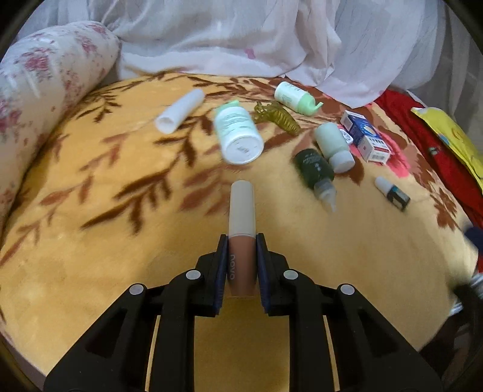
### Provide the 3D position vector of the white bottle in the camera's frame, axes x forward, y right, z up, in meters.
(0.182, -0.003, 0.059)

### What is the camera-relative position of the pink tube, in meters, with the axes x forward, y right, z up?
(0.108, -0.001, -0.025)

